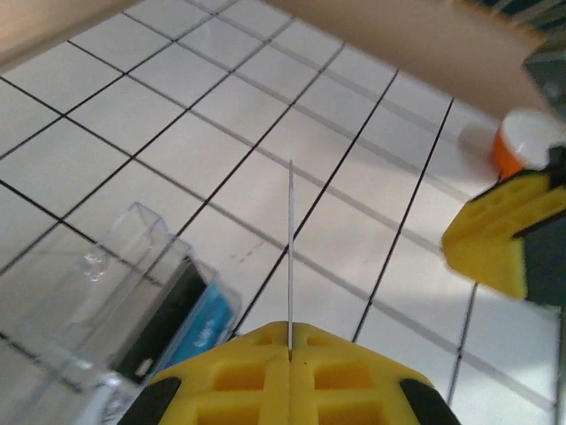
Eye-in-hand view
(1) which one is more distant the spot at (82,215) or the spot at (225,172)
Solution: spot at (225,172)
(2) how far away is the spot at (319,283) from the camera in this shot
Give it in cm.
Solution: 35.3
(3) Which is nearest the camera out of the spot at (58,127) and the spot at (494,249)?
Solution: spot at (494,249)
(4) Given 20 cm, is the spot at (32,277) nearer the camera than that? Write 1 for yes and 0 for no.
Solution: 0
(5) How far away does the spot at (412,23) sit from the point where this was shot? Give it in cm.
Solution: 56.2
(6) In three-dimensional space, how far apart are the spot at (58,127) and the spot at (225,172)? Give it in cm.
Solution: 19.3
